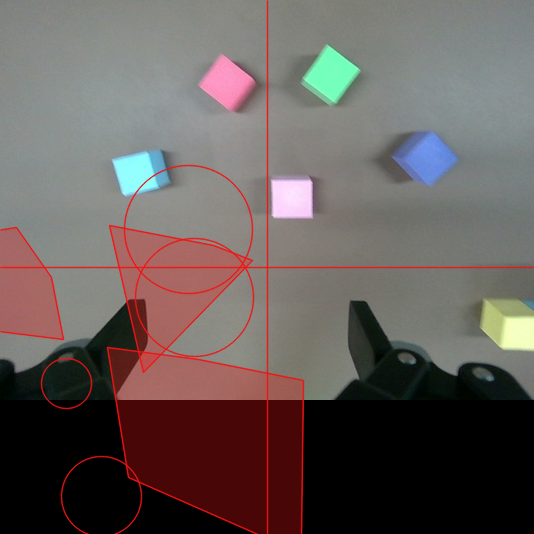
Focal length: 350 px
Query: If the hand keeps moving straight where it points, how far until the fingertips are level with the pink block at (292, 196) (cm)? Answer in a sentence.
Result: Along the tool axis, the pink block at (292, 196) sits beyond the tool tip by 38.3 centimetres.
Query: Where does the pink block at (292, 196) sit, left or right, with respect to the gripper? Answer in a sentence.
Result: In the photo, the pink block at (292, 196) is found to the right of the gripper.
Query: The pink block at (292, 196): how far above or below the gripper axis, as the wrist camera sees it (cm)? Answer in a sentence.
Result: In the wrist camera image, the vertical offset of the pink block at (292, 196) from the gripper's pointing line is 2.0 centimetres up.
